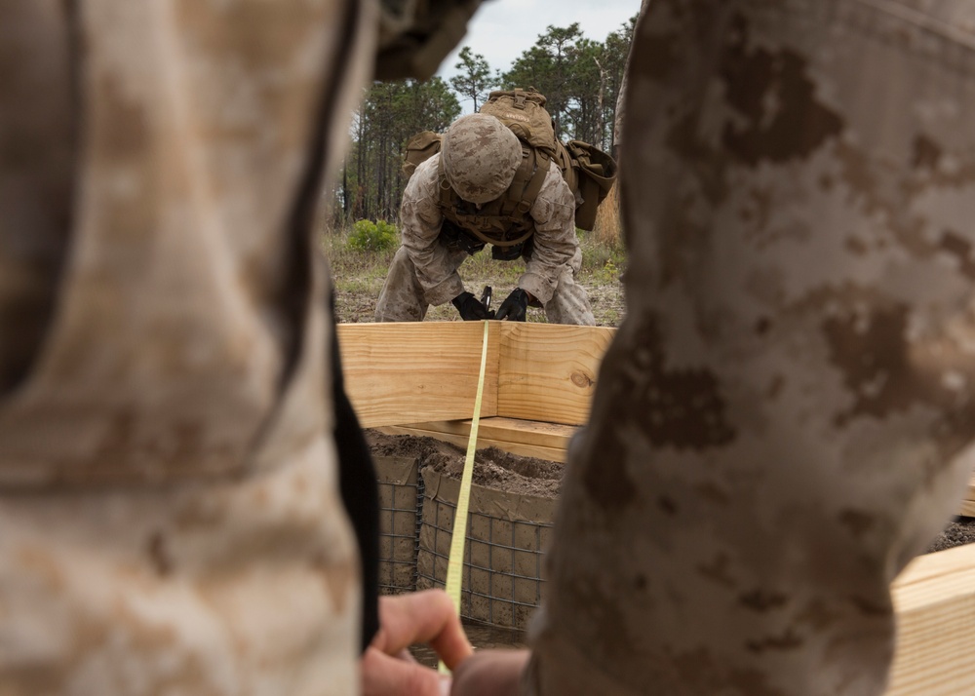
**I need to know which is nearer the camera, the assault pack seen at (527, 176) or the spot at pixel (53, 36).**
The spot at pixel (53, 36).

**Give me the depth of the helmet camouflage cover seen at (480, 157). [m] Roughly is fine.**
3.96m.

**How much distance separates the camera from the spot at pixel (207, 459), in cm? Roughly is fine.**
167cm.

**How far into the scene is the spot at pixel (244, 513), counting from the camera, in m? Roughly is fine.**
1.67m.

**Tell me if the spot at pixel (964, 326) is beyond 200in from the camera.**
No.

